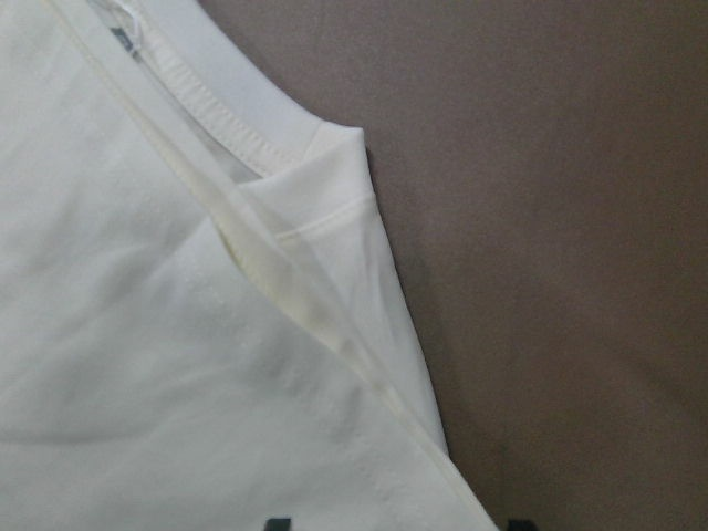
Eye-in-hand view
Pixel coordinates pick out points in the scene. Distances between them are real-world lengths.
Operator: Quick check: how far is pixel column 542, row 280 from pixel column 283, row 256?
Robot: About 82 mm.
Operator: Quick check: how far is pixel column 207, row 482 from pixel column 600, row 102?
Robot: About 175 mm.
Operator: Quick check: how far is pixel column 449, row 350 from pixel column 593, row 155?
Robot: About 77 mm.
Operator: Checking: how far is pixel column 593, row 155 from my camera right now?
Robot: About 162 mm.
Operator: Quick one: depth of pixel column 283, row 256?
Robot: About 167 mm.
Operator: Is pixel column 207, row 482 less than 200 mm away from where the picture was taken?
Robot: Yep.
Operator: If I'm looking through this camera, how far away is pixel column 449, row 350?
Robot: About 161 mm.
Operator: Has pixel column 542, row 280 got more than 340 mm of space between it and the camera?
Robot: Nope.
